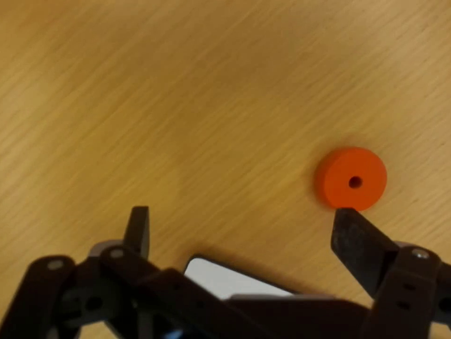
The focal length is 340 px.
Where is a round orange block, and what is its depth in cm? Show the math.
Pixel: (352, 170)
Edge pixels: (315, 174), (386, 181)
Span in pixels = √((386 - 315)² + (181 - 174)²) = 71 px
Physical span ≈ 3.8 cm
Depth = focal length × physical span / span in pixels = 340 × 3.8 / 71 = 18.2 cm
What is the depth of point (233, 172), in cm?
19.9
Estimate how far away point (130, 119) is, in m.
0.192
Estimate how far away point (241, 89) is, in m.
0.189
